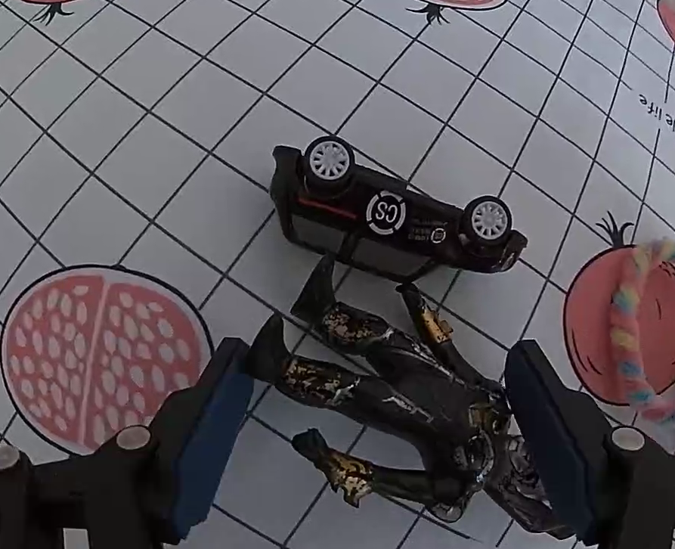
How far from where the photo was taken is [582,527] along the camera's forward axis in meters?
0.06

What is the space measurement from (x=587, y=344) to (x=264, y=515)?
11.9 centimetres

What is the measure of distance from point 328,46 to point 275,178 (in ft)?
0.25

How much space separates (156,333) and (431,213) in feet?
0.28

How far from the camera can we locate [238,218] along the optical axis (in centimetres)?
14.0

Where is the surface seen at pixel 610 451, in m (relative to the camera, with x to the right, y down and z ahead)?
(0.047, 0.033, 0.067)

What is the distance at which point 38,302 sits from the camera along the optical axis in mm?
125

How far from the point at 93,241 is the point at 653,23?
0.30 metres

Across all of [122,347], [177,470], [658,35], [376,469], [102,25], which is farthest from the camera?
[658,35]

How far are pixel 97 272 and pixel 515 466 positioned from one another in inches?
5.04

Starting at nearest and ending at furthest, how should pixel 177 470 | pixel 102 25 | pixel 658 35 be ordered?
pixel 177 470
pixel 102 25
pixel 658 35

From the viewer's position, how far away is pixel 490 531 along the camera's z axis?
12.5cm

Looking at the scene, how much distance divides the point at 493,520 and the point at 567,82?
17.6 cm

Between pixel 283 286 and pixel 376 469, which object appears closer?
pixel 376 469

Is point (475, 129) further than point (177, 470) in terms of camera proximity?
Yes

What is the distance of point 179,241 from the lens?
0.447 ft

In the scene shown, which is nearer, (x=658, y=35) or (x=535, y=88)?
(x=535, y=88)

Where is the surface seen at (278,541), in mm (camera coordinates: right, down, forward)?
(-18, 77, 118)

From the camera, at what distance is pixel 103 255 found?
13.2 cm

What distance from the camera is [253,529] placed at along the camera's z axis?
11.8 centimetres

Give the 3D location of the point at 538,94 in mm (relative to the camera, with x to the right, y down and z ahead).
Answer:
(82, -73, 168)

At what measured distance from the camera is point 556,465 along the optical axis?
7.3cm

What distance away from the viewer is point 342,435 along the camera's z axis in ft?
0.42
